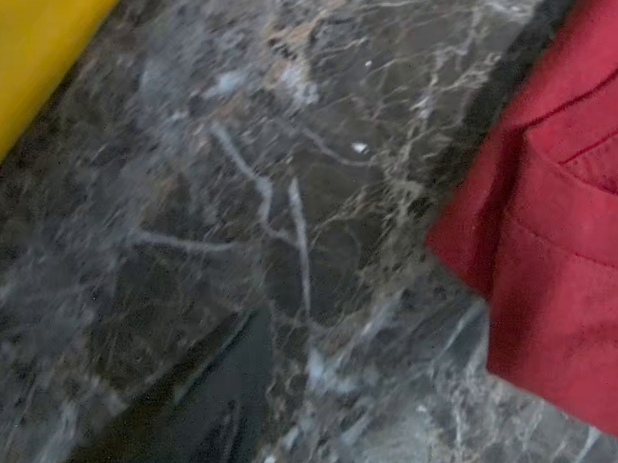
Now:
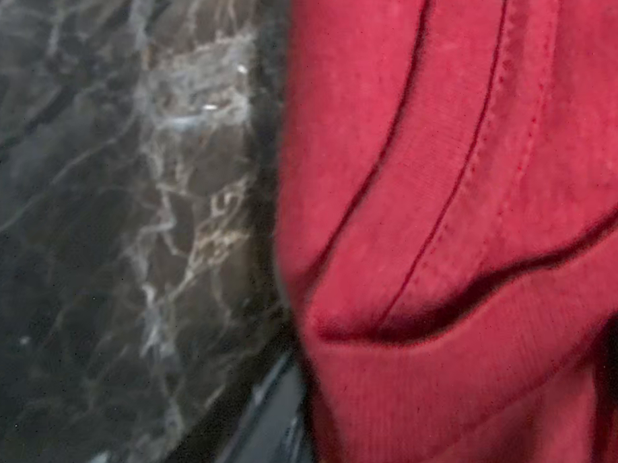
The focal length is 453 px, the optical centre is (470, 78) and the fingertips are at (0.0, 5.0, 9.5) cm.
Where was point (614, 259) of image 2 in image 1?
out of view
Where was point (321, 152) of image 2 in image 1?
[568, 66]
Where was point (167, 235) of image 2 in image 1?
[458, 57]
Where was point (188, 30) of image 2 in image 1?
out of view
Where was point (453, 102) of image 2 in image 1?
out of view
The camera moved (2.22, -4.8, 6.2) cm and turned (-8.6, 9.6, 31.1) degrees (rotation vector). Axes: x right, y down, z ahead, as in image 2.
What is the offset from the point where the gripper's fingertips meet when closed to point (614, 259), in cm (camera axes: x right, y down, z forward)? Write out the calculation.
In image 1: out of view, so can't triangulate
Estimated depth ≈ 8.8 cm
Right of the camera ≈ 2.8 cm
Down from the camera ≈ 3.3 cm
Offset = (right, down, depth) - fingertips = (2.8, 3.3, 8.8) - (0.0, 5.0, 9.5) = (2.8, -1.7, -0.7) cm
Would closing now pinch that exact spot? no
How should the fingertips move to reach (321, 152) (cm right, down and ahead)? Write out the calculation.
In image 1: (568, 66)
Lens distortion: small
Corrected for the turn = (568, 66) rotated by (8.6, -9.6, -31.1) degrees = (457, -28)
Disparity in y = -28 - 152 = -180 px
Pixels from centre = -28 - 78 = -106 px
Depth = (focal length * move down - pixels from centre * move ahead) / disparity = (453 * (-4.8) - (-106) * 6.2) / (-180) = (-2174.4 - (-657.2)) / (-180) = -1517.2 / (-180) = 8.4 cm
Right of the camera = (x - centre x) * depth / focal length = (321 - 470) * 8.4 / 453 = -2.8 cm
Down from the camera = (y - centre y) * depth / focal length = (152 - 78) * 8.4 / 453 = 1.4 cm
Offset = (right, down, depth) - fingertips = (-2.8, 1.4, 8.4) - (0.0, 5.0, 9.5) = (-2.8, -3.6, -1.1) cm
Would closing now pinch that exact spot? no
